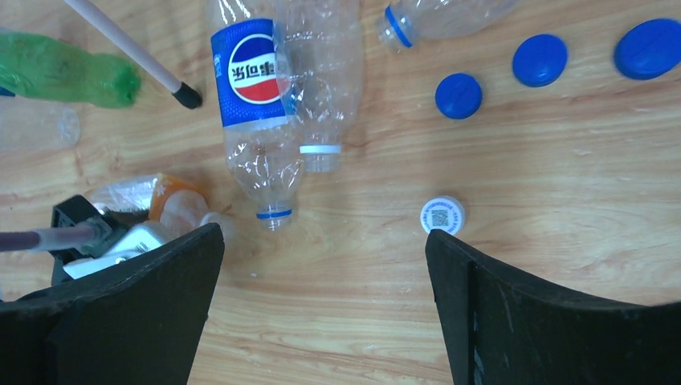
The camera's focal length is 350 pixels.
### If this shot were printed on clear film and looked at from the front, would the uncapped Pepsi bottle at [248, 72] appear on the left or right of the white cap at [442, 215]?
Left.

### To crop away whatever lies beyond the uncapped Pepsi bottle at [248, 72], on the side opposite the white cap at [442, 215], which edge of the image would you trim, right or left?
Left.

